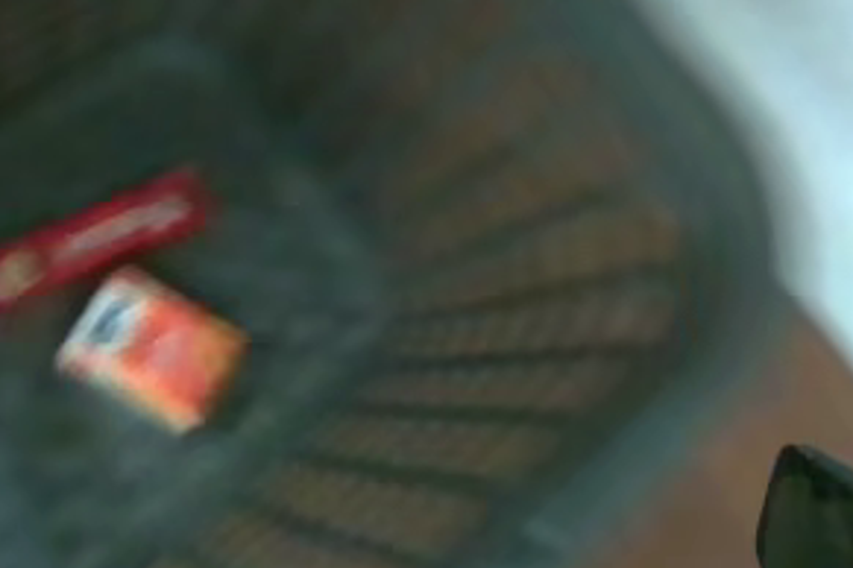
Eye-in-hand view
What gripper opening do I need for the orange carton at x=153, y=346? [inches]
3.0
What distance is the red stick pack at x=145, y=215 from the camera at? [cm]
51.0
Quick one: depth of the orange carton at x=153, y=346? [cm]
47.1
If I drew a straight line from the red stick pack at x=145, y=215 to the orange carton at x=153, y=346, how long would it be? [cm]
7.5
